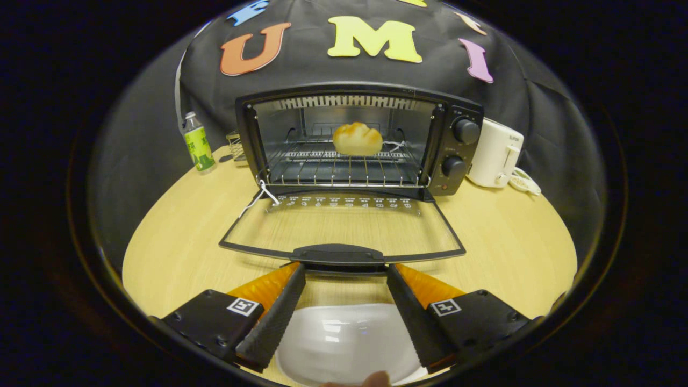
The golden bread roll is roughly 6.9 cm across.
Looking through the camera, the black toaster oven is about 18.3 cm away.
